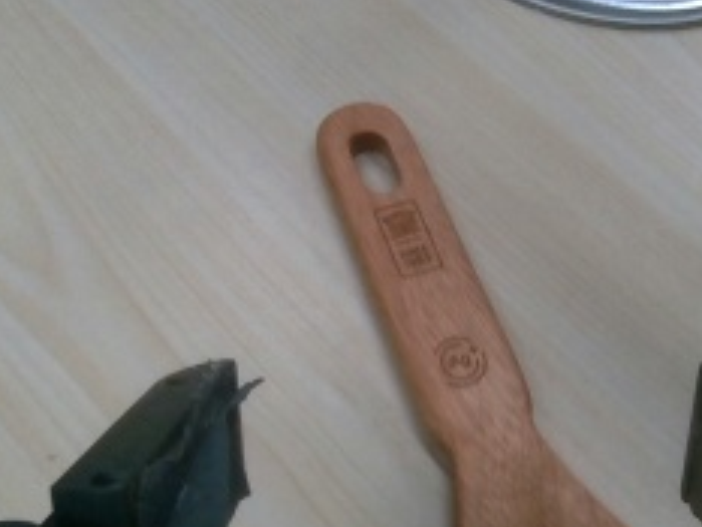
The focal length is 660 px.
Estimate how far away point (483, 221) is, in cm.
17.0
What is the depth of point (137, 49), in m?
0.18
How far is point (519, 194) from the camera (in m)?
0.17
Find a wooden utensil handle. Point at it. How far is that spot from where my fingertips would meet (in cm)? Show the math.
Where the fingertips would meet: pixel (454, 393), depth: about 11.2 cm
Wooden utensil handle: pixel (459, 362), depth: about 14.7 cm
Forward = object depth - fingertip depth = 14.7 - 11.2 = 3.5 cm
Right of the fingertips: about 0.4 cm
Down from the fingertips: about -0.5 cm
Straight-line distance = sqrt(forward^2 + right^2 + down^2) = sqrt(3.5^2 + 0.4^2 + (-0.5)^2) = 3.6 cm
